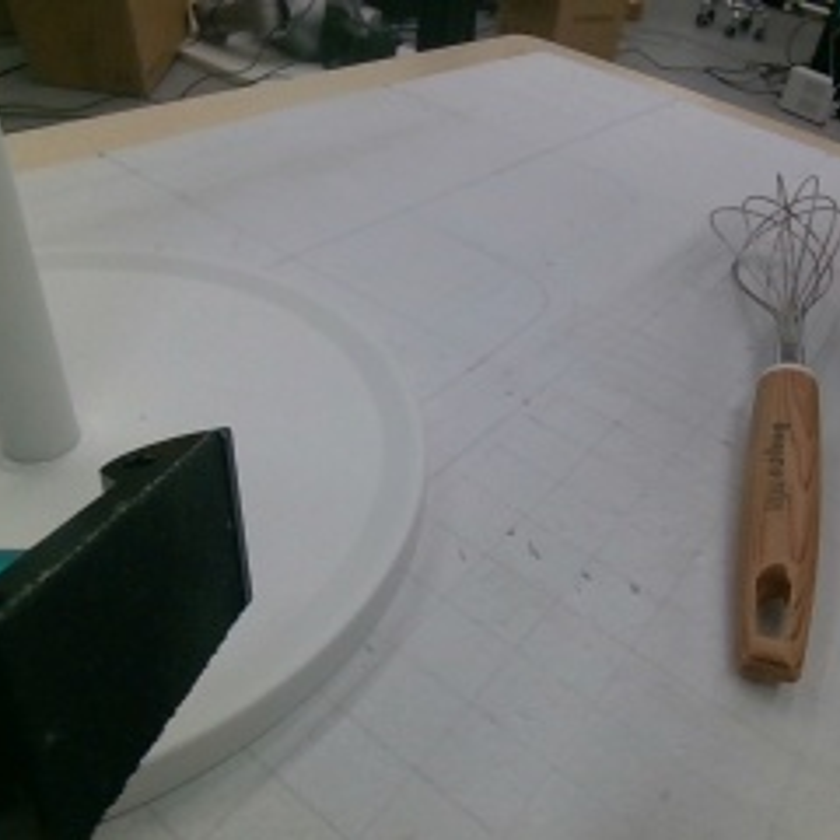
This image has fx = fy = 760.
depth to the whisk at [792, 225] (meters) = 0.452
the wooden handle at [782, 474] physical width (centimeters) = 2.1
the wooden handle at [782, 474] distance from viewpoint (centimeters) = 23.6
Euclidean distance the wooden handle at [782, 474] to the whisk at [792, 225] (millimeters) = 266
